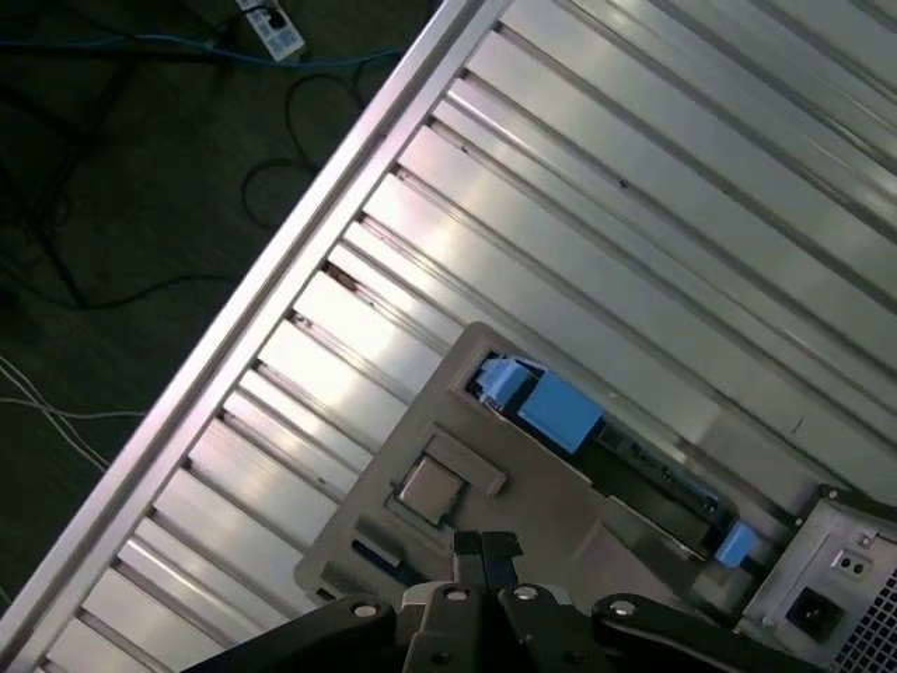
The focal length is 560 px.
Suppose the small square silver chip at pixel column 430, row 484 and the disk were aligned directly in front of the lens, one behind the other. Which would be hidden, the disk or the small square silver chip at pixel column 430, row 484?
the small square silver chip
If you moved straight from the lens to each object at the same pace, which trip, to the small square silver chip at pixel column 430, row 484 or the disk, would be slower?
the small square silver chip
